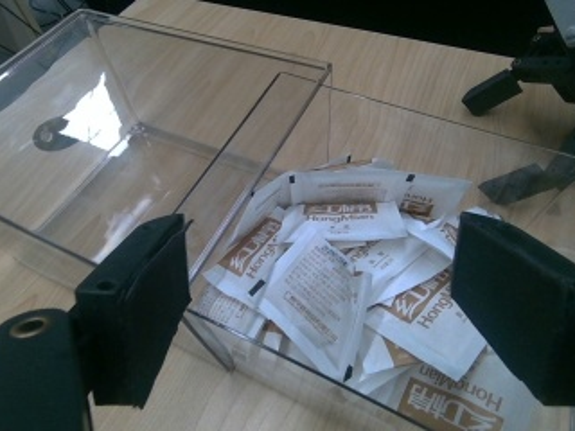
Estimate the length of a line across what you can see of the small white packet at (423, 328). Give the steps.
Physical size ≈ 4.4 cm
Edge pixels: (404, 291), (449, 377)
Size in pixels = √((449 − 404)² + (377 − 291)²) = 97 px
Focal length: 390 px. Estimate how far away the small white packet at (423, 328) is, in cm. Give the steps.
Depth = focal length × physical size / size in pixels = 390 × 4.4 / 97 = 17.7 cm
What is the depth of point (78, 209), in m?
0.31
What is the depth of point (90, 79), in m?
0.29
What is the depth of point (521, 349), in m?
0.08
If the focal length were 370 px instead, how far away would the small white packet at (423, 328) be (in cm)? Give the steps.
Depth = focal length × physical size / size in pixels = 370 × 4.4 / 97 = 16.8 cm
